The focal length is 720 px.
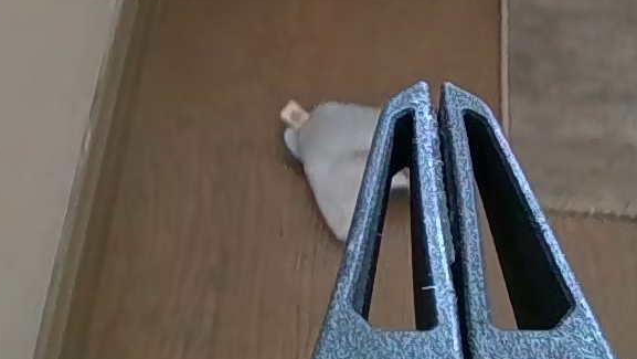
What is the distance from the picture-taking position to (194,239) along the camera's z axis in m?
0.747

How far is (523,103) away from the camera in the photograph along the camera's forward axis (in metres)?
0.777

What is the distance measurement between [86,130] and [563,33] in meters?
0.526

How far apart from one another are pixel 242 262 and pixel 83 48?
25.5 centimetres

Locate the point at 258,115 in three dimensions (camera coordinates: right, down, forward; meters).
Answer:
(-0.064, -0.070, 0.787)

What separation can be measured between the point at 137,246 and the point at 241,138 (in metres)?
0.153

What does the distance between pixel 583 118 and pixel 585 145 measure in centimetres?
3.1

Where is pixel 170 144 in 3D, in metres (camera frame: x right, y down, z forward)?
(-0.156, -0.038, 0.780)

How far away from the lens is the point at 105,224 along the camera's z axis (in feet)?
2.423

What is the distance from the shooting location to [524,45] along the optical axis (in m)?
0.801

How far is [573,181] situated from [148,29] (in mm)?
495

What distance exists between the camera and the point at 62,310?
26.15 inches

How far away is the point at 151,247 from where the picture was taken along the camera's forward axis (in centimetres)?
74.6

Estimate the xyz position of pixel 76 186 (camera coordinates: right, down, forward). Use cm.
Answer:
(-22.5, 0.6, 69.1)

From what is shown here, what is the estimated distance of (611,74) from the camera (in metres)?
0.785

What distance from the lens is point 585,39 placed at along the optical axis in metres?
0.801

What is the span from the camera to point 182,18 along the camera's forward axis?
82.8 centimetres

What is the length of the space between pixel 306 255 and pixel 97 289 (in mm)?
207
